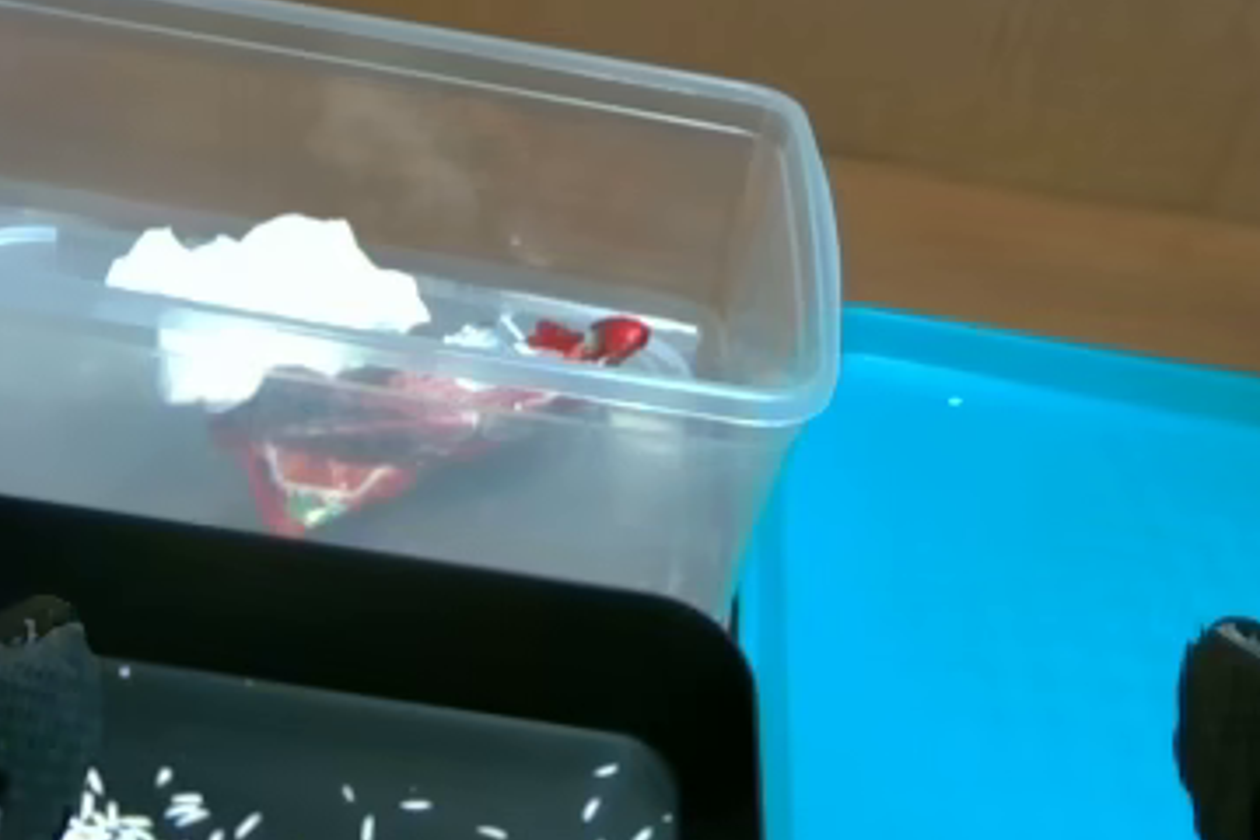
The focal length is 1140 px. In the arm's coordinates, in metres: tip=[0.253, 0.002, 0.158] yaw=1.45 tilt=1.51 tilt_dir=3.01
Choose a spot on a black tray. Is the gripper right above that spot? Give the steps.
Black tray: pixel (348, 684)
Where the gripper would land: below the image
Error right in the image ≈ -0.045 m
Error up in the image ≈ 0.123 m
Image right, in the arm's axes = (cos(yaw), sin(yaw)) = (cos(1.45), sin(1.45)) = (0.121, 0.993)
Image up, in the arm's axes = (-sin(yaw), cos(yaw)) = (-0.993, 0.121)
Move = error right × image right + error up × image up = -0.045 × (0.121, 0.993) + 0.123 × (-0.993, 0.121) = (-0.128, -0.030) m
Goal = tip + move = (0.253, 0.002) + (-0.128, -0.030) = (0.125, -0.028) m
Distance to move = √((-0.128)² + (-0.030)²) = 0.131 m
Lined up (within 0.02 m)? 0.131 ≥ 0.02, so no
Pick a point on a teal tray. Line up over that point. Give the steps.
Teal tray: pixel (1055, 502)
Where the gripper would land: below the image
Error right in the image ≈ 0.171 m
Error up in the image ≈ 0.233 m
Image right, in the arm's axes = (cos(yaw), sin(yaw)) = (cos(1.45), sin(1.45)) = (0.121, 0.993)
Image up, in the arm's axes = (-sin(yaw), cos(yaw)) = (-0.993, 0.121)
Move = error right × image right + error up × image up = 0.171 × (0.121, 0.993) + 0.233 × (-0.993, 0.121) = (-0.211, 0.198) m
Goal = tip + move = (0.253, 0.002) + (-0.211, 0.198) = (0.042, 0.200) m
Distance to move = √((-0.211)² + 0.198²) = 0.289 m
Already lined up (within 0.02 m)? 0.289 ≥ 0.02, so no
